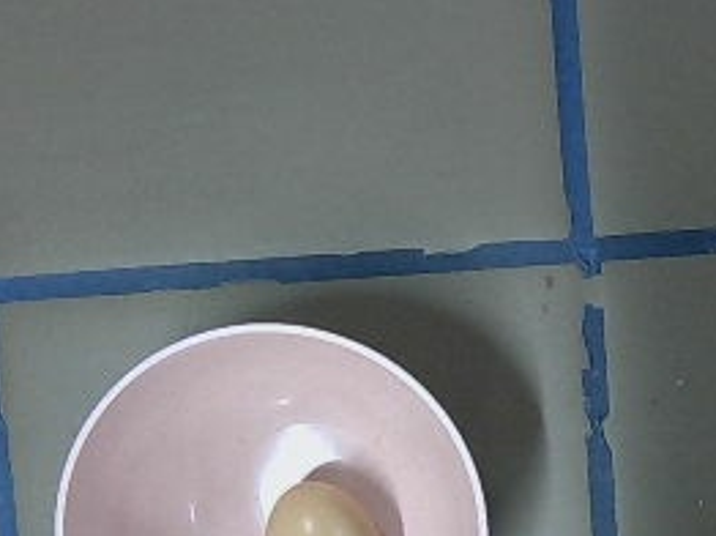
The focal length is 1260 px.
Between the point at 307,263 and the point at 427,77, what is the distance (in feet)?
0.282

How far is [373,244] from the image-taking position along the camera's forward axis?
1.647ft

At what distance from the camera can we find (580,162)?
0.486 m

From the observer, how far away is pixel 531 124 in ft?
1.604

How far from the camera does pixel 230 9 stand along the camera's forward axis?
1.670 feet

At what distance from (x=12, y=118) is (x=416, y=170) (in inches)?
6.23

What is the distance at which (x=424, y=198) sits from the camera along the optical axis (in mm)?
497

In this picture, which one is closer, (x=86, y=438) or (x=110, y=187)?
(x=86, y=438)

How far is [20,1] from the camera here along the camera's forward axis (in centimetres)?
52.4

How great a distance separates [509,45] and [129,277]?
0.571 feet

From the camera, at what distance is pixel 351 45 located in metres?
0.501

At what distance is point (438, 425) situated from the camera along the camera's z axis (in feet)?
1.465

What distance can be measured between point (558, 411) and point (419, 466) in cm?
5.9

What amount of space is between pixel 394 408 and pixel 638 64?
0.161m

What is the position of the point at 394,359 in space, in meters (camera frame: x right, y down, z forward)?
(0.014, 0.036, 0.502)

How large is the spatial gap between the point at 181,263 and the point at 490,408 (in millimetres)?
134

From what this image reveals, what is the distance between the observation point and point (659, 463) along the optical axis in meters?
0.483

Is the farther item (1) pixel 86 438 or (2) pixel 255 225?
(2) pixel 255 225

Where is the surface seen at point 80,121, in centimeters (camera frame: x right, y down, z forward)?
(-10.5, -5.6, 52.1)

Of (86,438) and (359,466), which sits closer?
(86,438)

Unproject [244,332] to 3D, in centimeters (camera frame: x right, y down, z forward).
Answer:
(-3.8, 2.2, 44.6)
